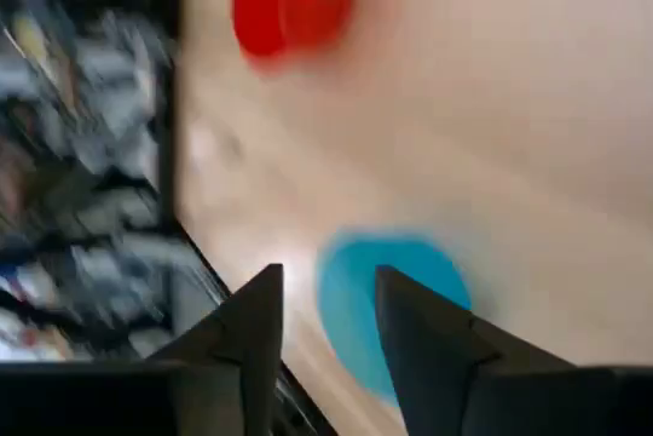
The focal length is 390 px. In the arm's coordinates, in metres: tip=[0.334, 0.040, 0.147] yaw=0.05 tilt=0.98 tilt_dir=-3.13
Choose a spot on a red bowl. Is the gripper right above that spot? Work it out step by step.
Red bowl: at (292, 26)
Where the gripper would land: (579, 201)
Error right in the picture: about -0.240 m
Error up in the picture: about 0.102 m
Picture right, in the arm's axes = (cos(yaw), sin(yaw)) = (cos(0.05), sin(0.05)) = (0.999, 0.050)
Picture up, in the arm's axes = (-sin(yaw), cos(yaw)) = (-0.050, 0.999)
Move = error right * picture right + error up * picture up = -0.240 * (0.999, 0.050) + 0.102 * (-0.050, 0.999) = (-0.245, 0.090) m
Goal = tip + move = (0.334, 0.040) + (-0.245, 0.090) = (0.089, 0.130) m
Distance to move = sqrt((-0.245)^2 + 0.090^2) = 0.261 m
Lined up (within 0.02 m)? 0.261 >= 0.02, so no
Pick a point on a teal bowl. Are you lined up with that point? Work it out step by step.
Teal bowl: at (351, 298)
Where the gripper would land: (579, 201)
Error right in the picture: about -0.125 m
Error up in the picture: about -0.104 m
Picture right, in the arm's axes = (cos(yaw), sin(yaw)) = (cos(0.05), sin(0.05)) = (0.999, 0.050)
Picture up, in the arm's axes = (-sin(yaw), cos(yaw)) = (-0.050, 0.999)
Move = error right * picture right + error up * picture up = -0.125 * (0.999, 0.050) + (-0.104) * (-0.050, 0.999) = (-0.120, -0.110) m
Goal = tip + move = (0.334, 0.040) + (-0.120, -0.110) = (0.214, -0.070) m
Distance to move = sqrt((-0.120)^2 + (-0.110)^2) = 0.163 m
Lined up (within 0.02 m)? 0.163 >= 0.02, so no
